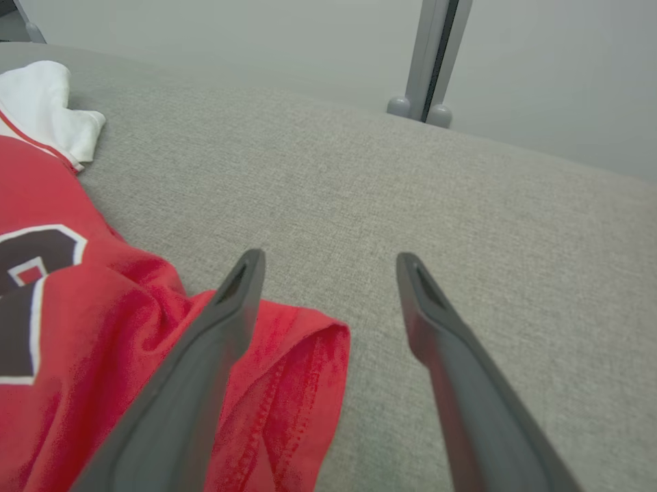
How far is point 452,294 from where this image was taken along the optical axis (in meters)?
0.169

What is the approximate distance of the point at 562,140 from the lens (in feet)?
1.613

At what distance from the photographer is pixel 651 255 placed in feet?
0.638

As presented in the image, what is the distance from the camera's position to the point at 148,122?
0.878 ft

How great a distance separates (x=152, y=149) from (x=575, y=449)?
29.4cm

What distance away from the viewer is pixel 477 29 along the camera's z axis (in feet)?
1.445

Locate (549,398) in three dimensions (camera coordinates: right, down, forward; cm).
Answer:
(9.4, 6.5, 13.9)

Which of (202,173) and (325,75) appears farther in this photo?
(325,75)

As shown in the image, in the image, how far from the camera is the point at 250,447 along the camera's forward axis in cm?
11.2

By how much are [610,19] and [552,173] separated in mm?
293

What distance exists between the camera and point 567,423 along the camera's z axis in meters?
0.133

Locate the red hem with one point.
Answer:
(280,370)

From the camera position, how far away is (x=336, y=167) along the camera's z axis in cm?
23.5

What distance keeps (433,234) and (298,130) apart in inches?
5.66

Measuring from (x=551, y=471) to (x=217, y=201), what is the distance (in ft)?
0.647

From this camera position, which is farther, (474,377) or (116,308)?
(116,308)

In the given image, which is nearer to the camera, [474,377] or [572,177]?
[474,377]

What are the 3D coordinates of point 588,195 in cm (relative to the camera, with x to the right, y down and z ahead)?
(18.8, -3.7, 23.5)
